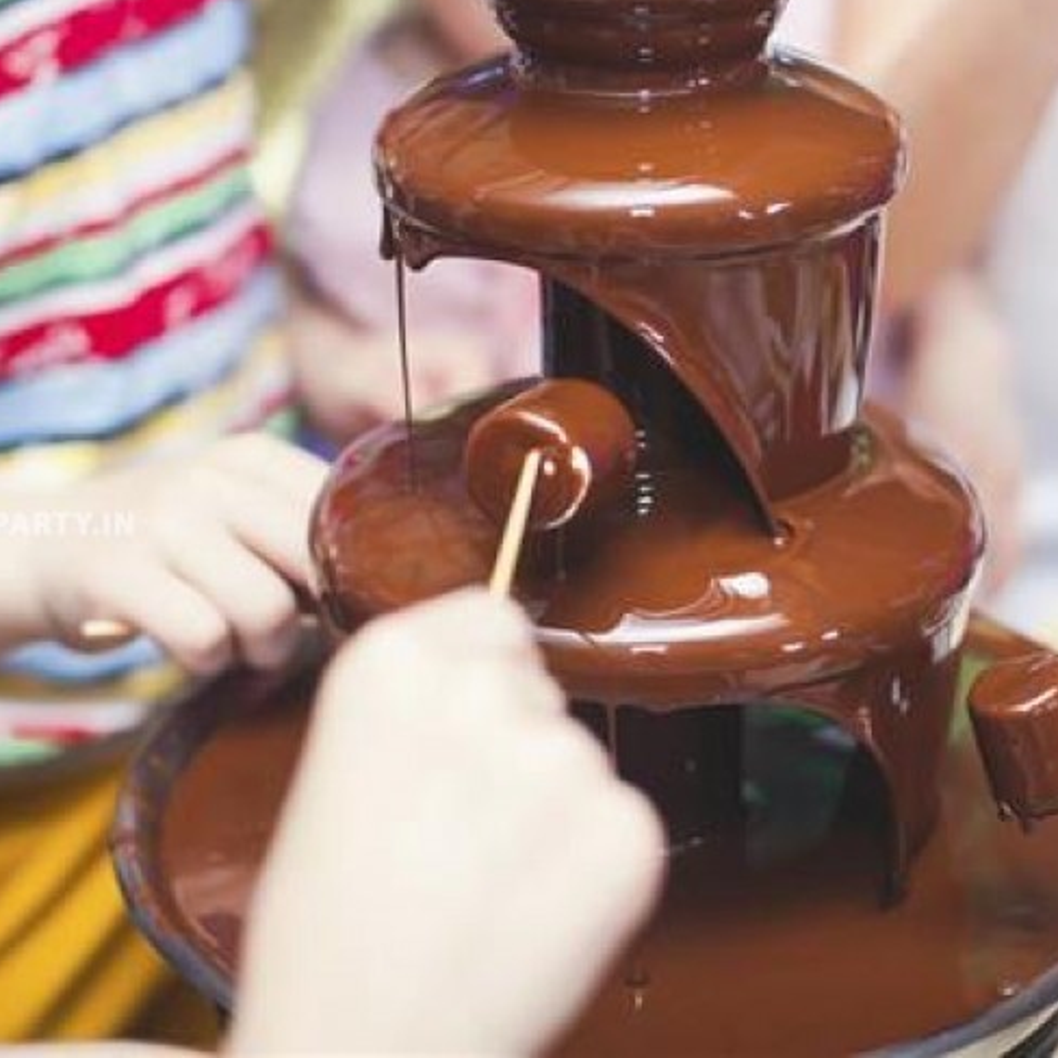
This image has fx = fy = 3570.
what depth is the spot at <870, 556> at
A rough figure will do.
Close to 77cm.
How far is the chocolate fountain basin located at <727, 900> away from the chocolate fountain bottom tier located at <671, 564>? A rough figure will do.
My estimate is 9cm.
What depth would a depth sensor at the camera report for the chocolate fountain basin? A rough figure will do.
It's about 80cm away.
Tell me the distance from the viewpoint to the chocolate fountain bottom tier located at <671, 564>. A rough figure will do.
Looks like 76cm.
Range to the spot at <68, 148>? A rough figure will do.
106cm.
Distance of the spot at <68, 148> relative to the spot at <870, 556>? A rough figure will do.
About 39cm.
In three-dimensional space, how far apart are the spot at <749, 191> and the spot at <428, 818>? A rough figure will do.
It comes to 15cm.
